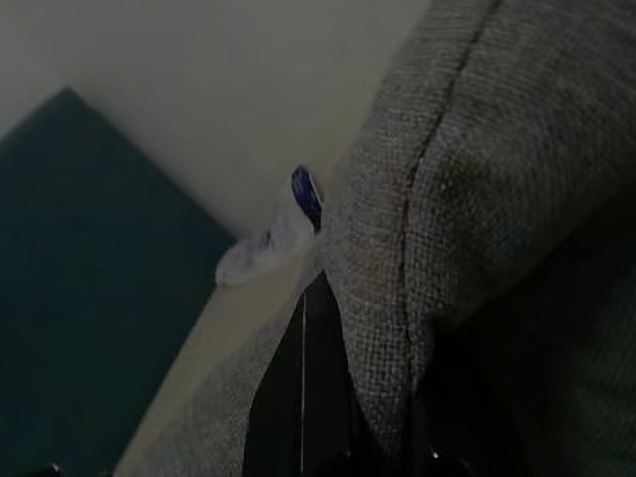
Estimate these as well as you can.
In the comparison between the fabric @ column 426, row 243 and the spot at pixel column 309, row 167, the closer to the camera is the fabric @ column 426, row 243.
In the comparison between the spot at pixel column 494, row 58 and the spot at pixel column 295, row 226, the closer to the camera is the spot at pixel column 494, row 58.
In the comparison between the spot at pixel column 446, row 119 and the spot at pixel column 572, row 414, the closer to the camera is the spot at pixel column 446, row 119.
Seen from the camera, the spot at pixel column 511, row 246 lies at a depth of 0.069 m.
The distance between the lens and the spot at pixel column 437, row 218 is 0.068 m.
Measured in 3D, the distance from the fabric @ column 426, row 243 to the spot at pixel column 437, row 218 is 0.003 m.
